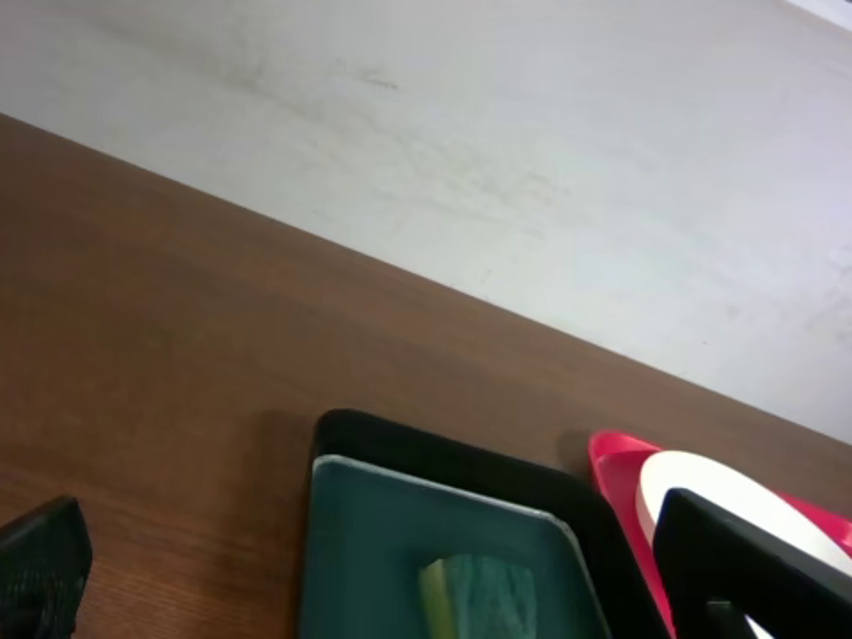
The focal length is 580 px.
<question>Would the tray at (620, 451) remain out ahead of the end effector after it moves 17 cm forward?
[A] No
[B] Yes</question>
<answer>[B]</answer>
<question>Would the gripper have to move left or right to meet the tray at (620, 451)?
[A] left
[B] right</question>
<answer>[B]</answer>
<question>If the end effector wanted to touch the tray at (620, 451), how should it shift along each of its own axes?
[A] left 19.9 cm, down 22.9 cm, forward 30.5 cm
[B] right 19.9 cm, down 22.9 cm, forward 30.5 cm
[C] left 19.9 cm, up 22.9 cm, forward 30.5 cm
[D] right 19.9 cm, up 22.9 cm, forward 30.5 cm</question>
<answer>[B]</answer>
